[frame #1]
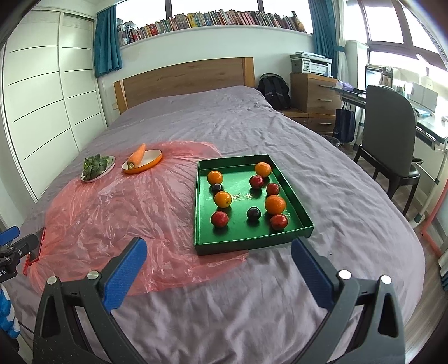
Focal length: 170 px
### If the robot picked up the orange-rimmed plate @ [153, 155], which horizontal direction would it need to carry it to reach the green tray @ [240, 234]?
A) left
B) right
B

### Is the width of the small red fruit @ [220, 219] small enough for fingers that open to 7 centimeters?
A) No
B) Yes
B

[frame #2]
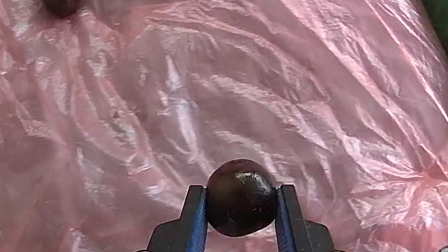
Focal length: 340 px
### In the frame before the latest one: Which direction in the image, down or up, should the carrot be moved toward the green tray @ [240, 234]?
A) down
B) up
A

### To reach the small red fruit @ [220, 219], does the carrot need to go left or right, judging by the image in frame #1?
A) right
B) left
A

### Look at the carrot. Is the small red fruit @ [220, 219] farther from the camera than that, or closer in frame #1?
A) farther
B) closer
B

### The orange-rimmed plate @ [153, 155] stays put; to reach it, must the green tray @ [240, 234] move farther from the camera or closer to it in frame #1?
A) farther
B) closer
A

